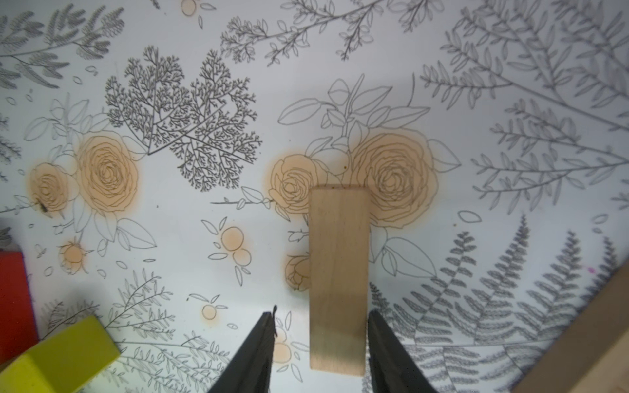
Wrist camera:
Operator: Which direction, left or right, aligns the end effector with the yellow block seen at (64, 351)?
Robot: left
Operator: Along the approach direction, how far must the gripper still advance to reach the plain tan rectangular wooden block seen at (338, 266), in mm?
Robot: 7 mm
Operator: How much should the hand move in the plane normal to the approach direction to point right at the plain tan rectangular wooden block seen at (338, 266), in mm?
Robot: right: 8 mm; up: 24 mm
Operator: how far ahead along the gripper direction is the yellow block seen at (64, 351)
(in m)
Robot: 0.007 m
